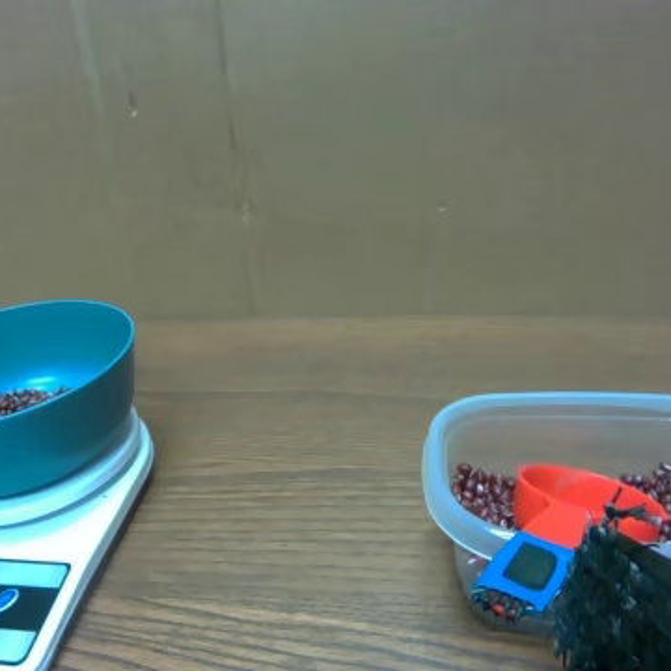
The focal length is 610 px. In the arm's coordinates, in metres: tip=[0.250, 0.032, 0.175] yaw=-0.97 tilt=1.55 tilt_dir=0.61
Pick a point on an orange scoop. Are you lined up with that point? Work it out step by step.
Orange scoop: pixel (545, 511)
Going straight down, the gripper lands: below the picture
Error right in the picture ≈ 0.099 m
Error up in the picture ≈ 0.125 m
Picture right, in the arm's axes = (cos(yaw), sin(yaw)) = (cos(-0.97), sin(-0.97)) = (0.565, -0.825)
Picture up, in the arm's axes = (-sin(yaw), cos(yaw)) = (0.825, 0.565)
Move = error right * picture right + error up * picture up = 0.099 * (0.565, -0.825) + 0.125 * (0.825, 0.565) = (0.159, -0.011) m
Goal = tip + move = (0.250, 0.032) + (0.159, -0.011) = (0.409, 0.021) m
Distance to move = sqrt(0.159^2 + (-0.011)^2) = 0.159 m
Lined up (within 0.02 m)? 0.159 >= 0.02, so no
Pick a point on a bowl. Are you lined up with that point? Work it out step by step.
Bowl: pixel (49, 345)
Going straight down, the gripper lands: below the picture
Error right in the picture ≈ -0.192 m
Error up in the picture ≈ 0.336 m
Picture right, in the arm's axes = (cos(yaw), sin(yaw)) = (cos(-0.97), sin(-0.97)) = (0.565, -0.825)
Picture up, in the arm's axes = (-sin(yaw), cos(yaw)) = (0.825, 0.565)
Move = error right * picture right + error up * picture up = -0.192 * (0.565, -0.825) + 0.336 * (0.825, 0.565) = (0.169, 0.348) m
Goal = tip + move = (0.250, 0.032) + (0.169, 0.348) = (0.419, 0.380) m
Distance to move = sqrt(0.169^2 + 0.348^2) = 0.387 m
Lined up (within 0.02 m)? 0.387 >= 0.02, so no
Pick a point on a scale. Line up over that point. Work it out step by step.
Scale: pixel (53, 528)
Going straight down, the gripper lands: below the picture
Error right in the picture ≈ -0.150 m
Error up in the picture ≈ 0.194 m
Picture right, in the arm's axes = (cos(yaw), sin(yaw)) = (cos(-0.97), sin(-0.97)) = (0.565, -0.825)
Picture up, in the arm's axes = (-sin(yaw), cos(yaw)) = (0.825, 0.565)
Move = error right * picture right + error up * picture up = -0.150 * (0.565, -0.825) + 0.194 * (0.825, 0.565) = (0.075, 0.233) m
Goal = tip + move = (0.250, 0.032) + (0.075, 0.233) = (0.325, 0.265) m
Distance to move = sqrt(0.075^2 + 0.233^2) = 0.245 m
Lined up before moving (within 0.02 m)? 0.245 >= 0.02, so no
